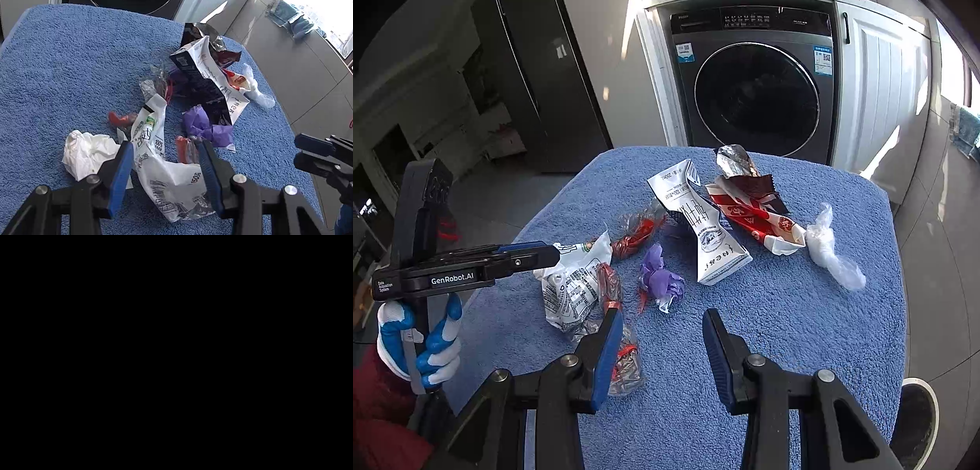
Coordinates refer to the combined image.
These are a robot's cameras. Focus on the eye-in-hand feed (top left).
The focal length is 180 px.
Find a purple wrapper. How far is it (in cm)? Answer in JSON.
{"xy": [205, 125], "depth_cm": 21.7}
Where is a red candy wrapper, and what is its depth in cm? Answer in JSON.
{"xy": [122, 118], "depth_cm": 19.2}
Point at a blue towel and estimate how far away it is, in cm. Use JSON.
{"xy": [52, 76], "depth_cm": 20.8}
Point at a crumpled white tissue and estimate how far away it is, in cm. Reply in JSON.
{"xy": [86, 155], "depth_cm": 13.9}
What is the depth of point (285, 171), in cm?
26.0
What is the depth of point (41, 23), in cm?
25.3
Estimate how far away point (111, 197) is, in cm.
6.8
